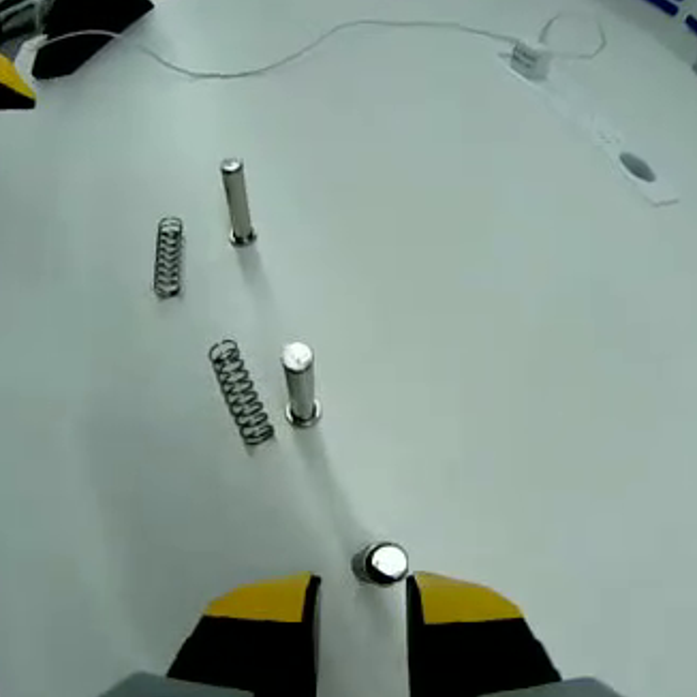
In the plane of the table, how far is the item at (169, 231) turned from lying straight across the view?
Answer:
approx. 83°
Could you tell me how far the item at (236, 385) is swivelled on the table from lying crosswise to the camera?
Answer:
approx. 63°
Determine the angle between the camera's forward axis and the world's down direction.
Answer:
approx. 28°
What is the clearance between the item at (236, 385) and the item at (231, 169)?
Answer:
approx. 6.6 centimetres
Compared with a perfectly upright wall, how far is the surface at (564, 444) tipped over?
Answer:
approx. 90°
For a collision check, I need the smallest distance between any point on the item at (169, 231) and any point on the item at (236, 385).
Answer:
approx. 4.2 centimetres
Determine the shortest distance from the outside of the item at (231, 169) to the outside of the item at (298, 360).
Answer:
approx. 10.4 centimetres
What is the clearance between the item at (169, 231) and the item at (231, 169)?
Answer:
approx. 2.9 centimetres
